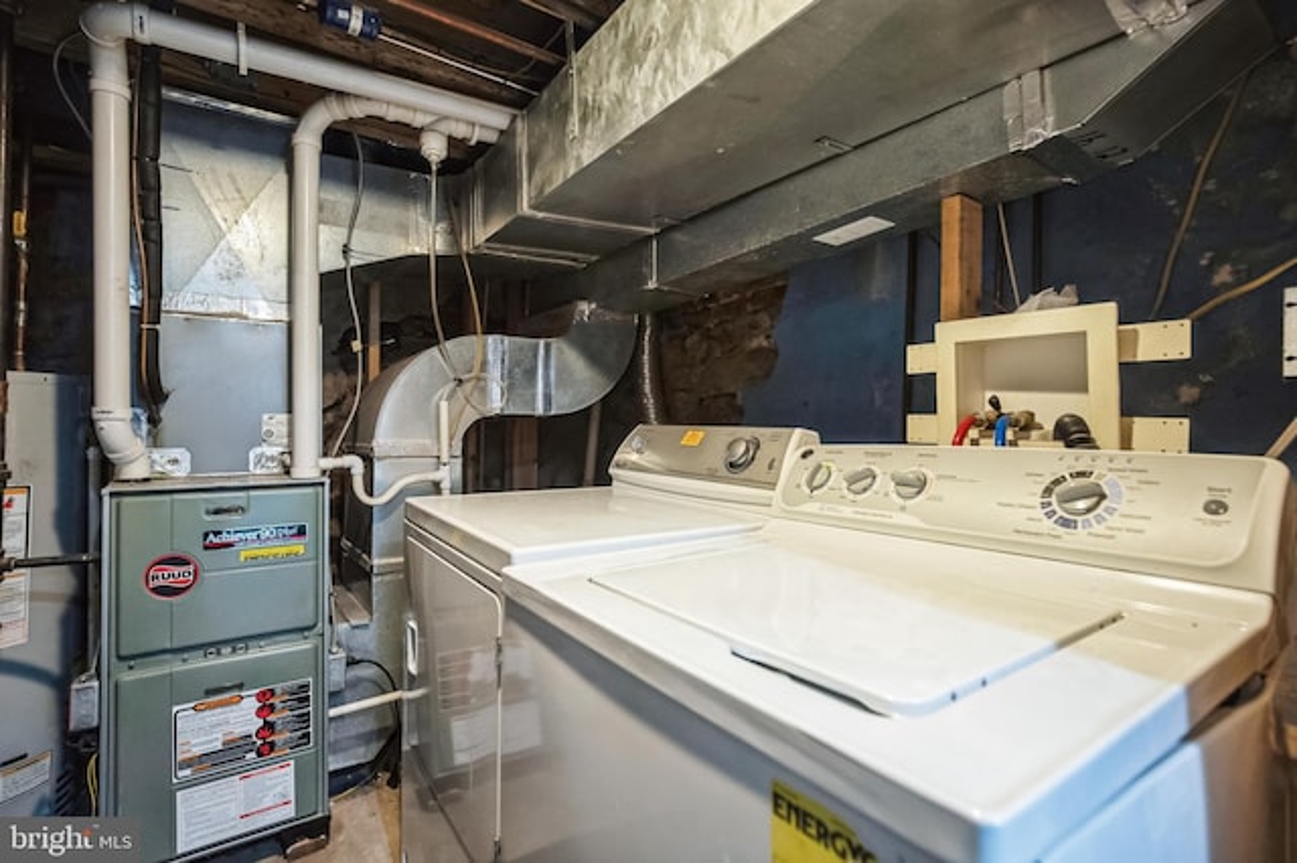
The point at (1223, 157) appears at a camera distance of 1.0 m.
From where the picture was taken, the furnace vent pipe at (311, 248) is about 1.6 m away.
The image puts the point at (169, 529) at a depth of 1.4 m.
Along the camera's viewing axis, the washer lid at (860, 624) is 0.7 m out.
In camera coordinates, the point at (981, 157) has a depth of 1.1 m.
